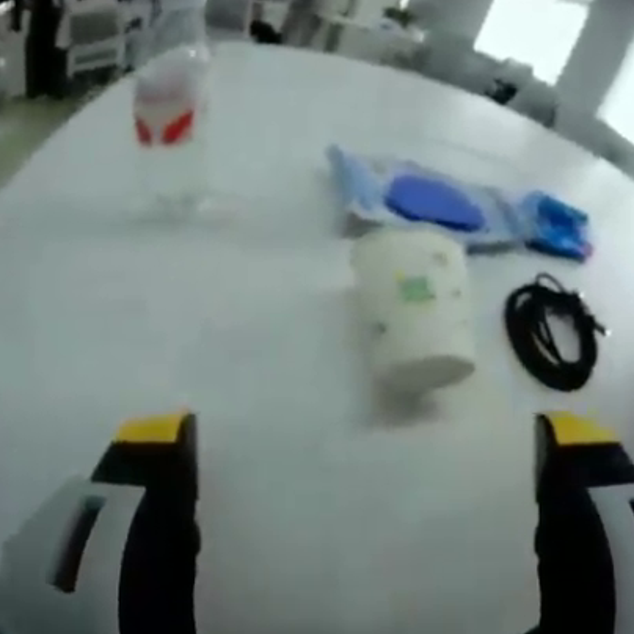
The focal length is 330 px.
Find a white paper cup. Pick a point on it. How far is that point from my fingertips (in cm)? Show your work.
Where the fingertips would meet: pixel (355, 410), depth ≈ 12.4 cm
White paper cup: pixel (413, 280), depth ≈ 17.1 cm
Ahead = object depth - fingertip depth = 17.1 - 12.4 = 4.7 cm
Right of the fingertips ≈ 2.9 cm
Down from the fingertips ≈ -5.1 cm
Total distance = √(ahead² + right² + down²) = √(4.7² + 2.9² + (-5.1)²) = 7.5 cm
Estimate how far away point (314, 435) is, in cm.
15.5
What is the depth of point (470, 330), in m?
0.168
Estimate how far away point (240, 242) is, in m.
0.229
